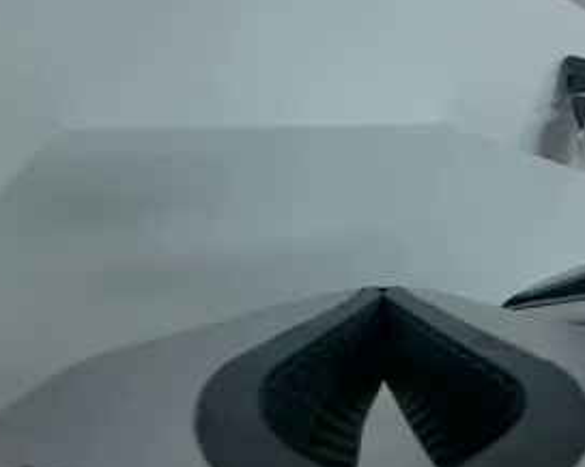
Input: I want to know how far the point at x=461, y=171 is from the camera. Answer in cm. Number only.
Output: 48.7
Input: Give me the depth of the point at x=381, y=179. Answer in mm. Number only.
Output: 455
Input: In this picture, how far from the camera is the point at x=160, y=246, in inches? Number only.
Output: 12.4
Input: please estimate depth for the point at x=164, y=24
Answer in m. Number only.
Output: 0.536
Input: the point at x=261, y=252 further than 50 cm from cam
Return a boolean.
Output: False
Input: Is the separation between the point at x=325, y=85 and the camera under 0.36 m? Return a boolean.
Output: False
